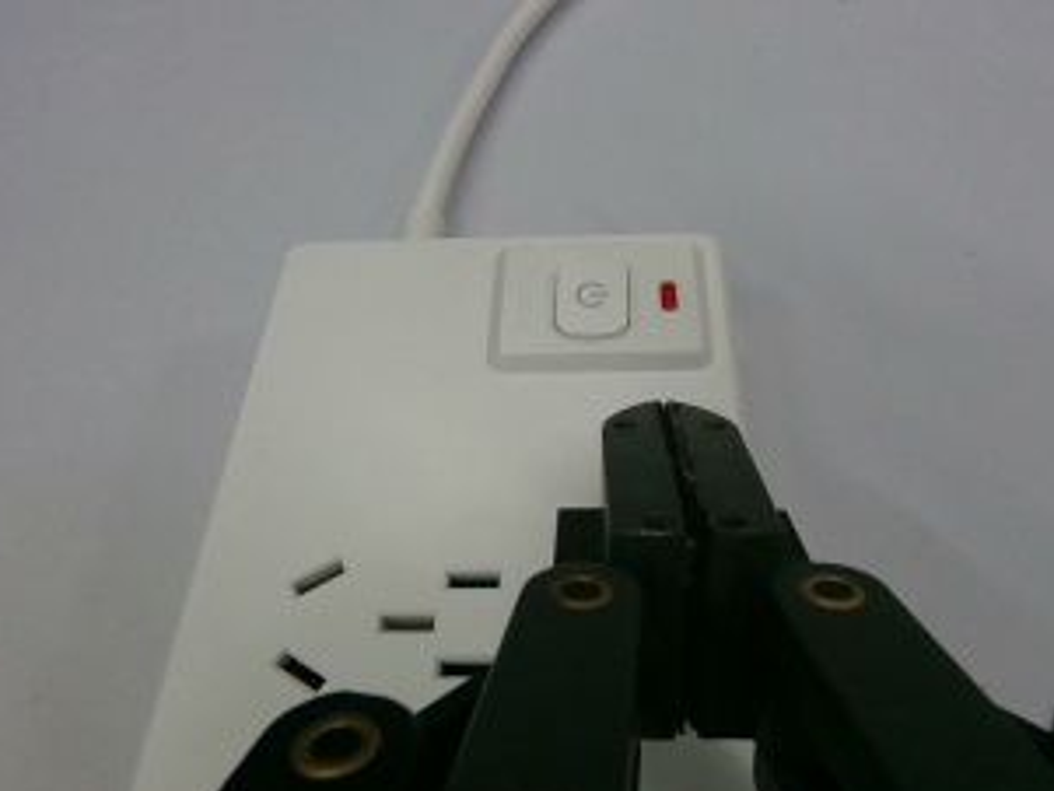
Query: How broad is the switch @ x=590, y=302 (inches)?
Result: 0.5 in
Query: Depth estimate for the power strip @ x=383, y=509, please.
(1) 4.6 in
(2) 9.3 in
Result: (1)
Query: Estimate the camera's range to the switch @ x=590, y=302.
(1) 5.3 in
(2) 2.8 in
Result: (1)
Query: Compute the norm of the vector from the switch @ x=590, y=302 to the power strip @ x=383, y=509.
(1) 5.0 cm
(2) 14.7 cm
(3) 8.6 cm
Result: (1)
